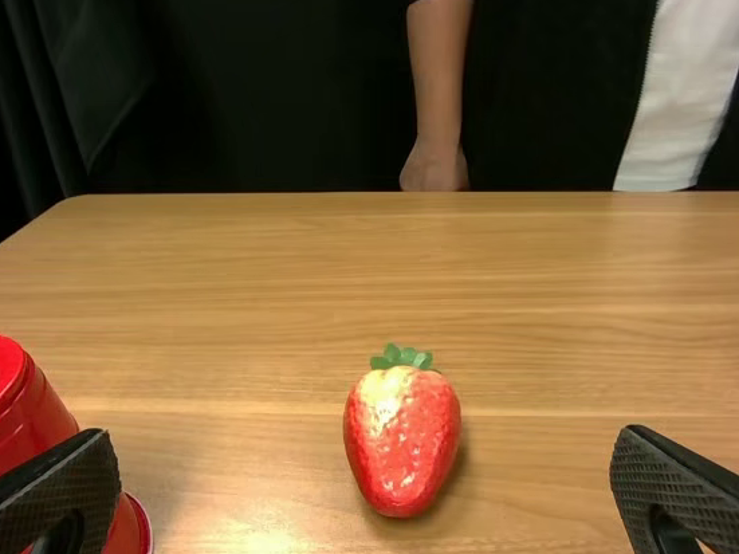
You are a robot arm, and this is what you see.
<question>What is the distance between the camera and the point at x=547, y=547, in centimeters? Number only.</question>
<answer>23.9</answer>
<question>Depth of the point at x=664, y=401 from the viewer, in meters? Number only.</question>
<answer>0.318</answer>
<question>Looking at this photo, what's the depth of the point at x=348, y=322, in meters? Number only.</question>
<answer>0.395</answer>
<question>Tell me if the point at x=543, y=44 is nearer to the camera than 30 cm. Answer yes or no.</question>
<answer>no</answer>
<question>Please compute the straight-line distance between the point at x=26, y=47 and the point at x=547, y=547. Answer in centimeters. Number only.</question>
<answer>72.1</answer>
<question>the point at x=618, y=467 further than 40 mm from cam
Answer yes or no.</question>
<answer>yes</answer>
